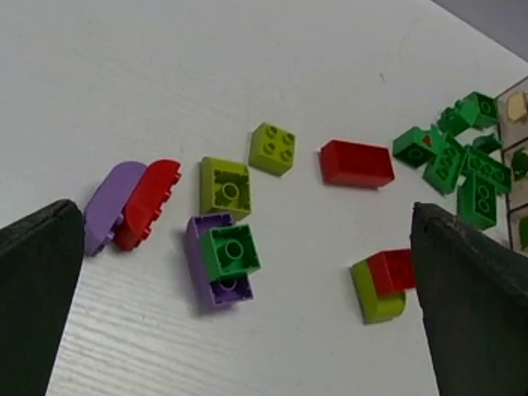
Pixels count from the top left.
Prompt: Poking the red lego at (x=348, y=164) so it moves toward the image's vertical centre line: right or left side?
Response: right

Prompt: Would shifting the yellow-green lego at (x=224, y=179) to the right, in the camera's view, reduce its clearance from the red lego at (x=348, y=164)?
Response: yes

